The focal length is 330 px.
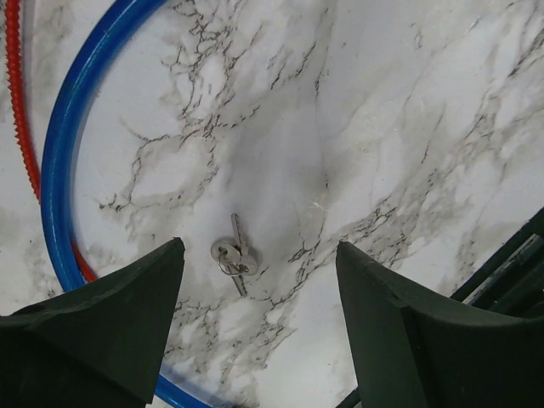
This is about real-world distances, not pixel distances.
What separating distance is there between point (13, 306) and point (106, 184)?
13.3 cm

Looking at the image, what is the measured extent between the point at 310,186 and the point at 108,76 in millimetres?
120

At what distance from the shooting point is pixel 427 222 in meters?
0.193

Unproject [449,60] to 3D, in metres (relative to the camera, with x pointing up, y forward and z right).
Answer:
(0.070, 0.157, 0.083)

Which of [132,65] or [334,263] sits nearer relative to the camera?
[132,65]

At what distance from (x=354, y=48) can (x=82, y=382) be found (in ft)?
0.535

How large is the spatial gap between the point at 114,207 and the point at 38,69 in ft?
0.267

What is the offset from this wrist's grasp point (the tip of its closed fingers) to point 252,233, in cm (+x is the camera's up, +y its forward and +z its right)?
(0.3, 5.3, -0.7)

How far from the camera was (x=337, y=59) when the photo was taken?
0.523 ft

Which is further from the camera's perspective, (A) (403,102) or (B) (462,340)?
(A) (403,102)

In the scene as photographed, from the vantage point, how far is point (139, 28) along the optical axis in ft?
0.519

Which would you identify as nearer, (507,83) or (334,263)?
(507,83)

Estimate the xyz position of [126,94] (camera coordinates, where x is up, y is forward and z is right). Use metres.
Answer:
(0.059, 0.172, -0.077)

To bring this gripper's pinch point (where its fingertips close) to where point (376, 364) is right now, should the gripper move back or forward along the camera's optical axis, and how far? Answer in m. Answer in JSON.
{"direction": "back", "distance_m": 0.058}

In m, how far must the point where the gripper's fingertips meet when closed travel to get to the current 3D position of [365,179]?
0.075

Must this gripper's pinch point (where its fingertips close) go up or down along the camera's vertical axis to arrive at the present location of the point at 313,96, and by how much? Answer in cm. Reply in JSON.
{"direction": "up", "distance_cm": 7.5}

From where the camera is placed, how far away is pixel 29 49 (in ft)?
0.540

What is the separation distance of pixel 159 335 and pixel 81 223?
4.94 inches

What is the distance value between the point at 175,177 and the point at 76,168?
0.190 feet

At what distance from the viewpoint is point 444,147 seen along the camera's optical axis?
6.87 inches

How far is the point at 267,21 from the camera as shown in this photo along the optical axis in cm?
15.4

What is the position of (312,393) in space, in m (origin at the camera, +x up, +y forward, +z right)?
(-0.147, 0.262, 0.030)

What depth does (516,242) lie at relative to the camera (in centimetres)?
19.7

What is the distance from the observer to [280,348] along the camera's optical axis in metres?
0.242

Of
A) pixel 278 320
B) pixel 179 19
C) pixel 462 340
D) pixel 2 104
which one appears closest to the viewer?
pixel 462 340

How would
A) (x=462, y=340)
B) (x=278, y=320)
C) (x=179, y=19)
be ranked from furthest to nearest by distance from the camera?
(x=278, y=320), (x=179, y=19), (x=462, y=340)

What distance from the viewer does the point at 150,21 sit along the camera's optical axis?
15.7 cm
